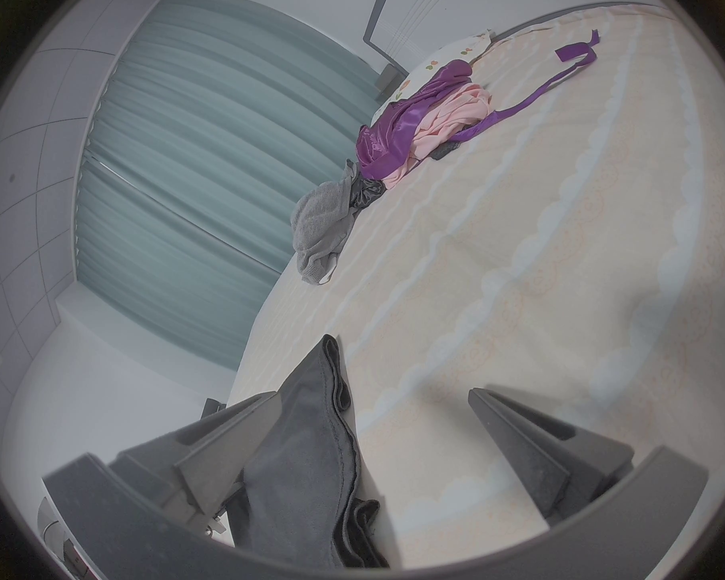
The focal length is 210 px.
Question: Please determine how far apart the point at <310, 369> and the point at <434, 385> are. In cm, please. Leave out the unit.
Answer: 14.8

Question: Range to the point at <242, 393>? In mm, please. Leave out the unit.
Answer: 624

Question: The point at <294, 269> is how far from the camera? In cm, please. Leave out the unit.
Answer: 88.7

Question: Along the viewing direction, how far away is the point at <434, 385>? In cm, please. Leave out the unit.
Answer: 11.5

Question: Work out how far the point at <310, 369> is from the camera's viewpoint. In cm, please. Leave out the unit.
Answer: 21.8

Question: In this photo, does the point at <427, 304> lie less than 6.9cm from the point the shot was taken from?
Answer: Nope

